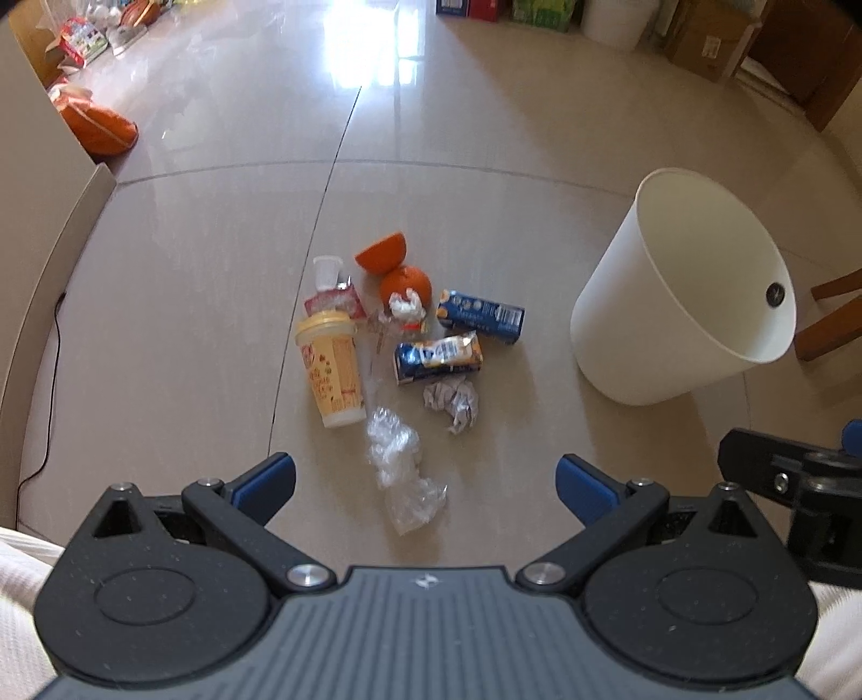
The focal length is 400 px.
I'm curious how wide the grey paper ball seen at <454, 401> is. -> I'd put it at 6.1 cm.
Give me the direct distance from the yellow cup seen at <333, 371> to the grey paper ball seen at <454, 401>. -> Roughly 15.8 cm.
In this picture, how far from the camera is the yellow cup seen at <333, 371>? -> Approximately 48.7 cm.
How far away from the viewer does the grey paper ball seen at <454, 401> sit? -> Depth: 51.2 cm.
